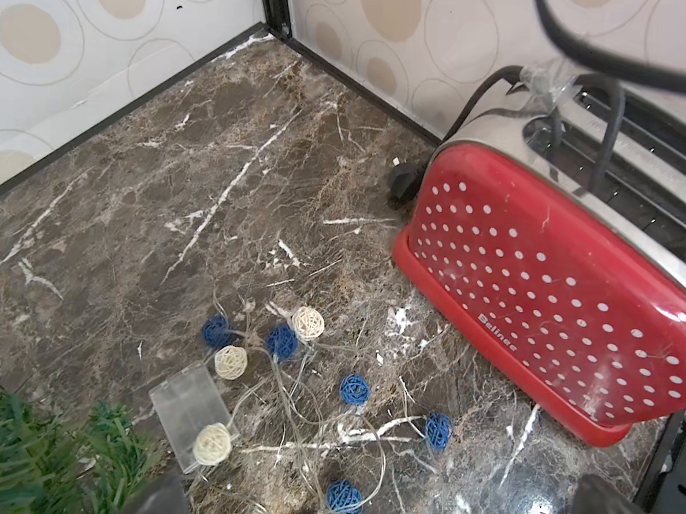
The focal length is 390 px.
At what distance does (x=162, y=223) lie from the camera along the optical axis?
1.540 feet

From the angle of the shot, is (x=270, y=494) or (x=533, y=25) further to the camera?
(x=533, y=25)

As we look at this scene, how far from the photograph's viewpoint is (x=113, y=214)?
478 mm

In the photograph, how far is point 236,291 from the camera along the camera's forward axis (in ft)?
1.402

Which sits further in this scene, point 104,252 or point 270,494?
point 104,252

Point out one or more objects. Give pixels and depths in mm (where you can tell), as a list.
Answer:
- string lights (355,390)
- clear battery box (189,410)
- red dotted toaster (567,301): 255 mm

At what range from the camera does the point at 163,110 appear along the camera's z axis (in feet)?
1.813

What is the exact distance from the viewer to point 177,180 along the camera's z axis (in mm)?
498

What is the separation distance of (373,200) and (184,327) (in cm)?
24.8

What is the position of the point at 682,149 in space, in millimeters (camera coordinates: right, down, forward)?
(242, -72, 258)

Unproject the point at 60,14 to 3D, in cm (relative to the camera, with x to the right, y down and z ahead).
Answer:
(-31.6, -25.6, 48.4)

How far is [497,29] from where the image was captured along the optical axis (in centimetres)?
42.8

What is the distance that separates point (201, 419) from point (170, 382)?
0.148 ft

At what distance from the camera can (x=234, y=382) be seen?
1.255 feet

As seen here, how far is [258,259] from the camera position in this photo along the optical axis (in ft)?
1.457

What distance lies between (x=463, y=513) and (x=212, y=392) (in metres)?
0.252

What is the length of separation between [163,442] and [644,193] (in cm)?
42.7

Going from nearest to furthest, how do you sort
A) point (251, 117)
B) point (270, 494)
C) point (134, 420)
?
point (270, 494) < point (134, 420) < point (251, 117)
